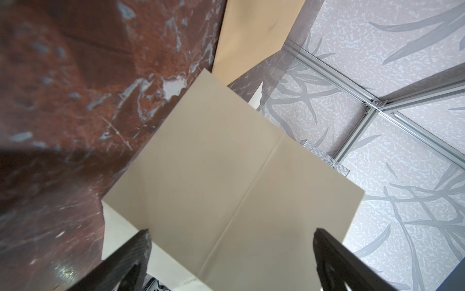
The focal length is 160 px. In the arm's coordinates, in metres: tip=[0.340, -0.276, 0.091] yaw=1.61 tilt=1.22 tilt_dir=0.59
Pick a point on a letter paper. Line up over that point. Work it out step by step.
Letter paper: pixel (226, 181)
Where the gripper would land: (168, 186)
Gap right in the image ≈ 0.023 m
Gap up in the image ≈ -0.007 m (measured parallel to the ground, though from here the point appears above the landing spot)
Image right, in the arm's axes = (cos(yaw), sin(yaw)) = (cos(1.61), sin(1.61)) = (-0.039, 0.999)
Image up, in the arm's axes = (-sin(yaw), cos(yaw)) = (-0.999, -0.039)
Move = gap right · image right + gap up · image up = 0.023 · (-0.039, 0.999) + (-0.007) · (-0.999, -0.039) = (0.006, 0.023) m
New position = tip + move = (0.340, -0.276) + (0.006, 0.023) = (0.346, -0.253) m
Length of the move = √(0.006² + 0.023²) = 0.024 m
Lined up already (within 0.02 m)? 0.024 ≥ 0.02, so no
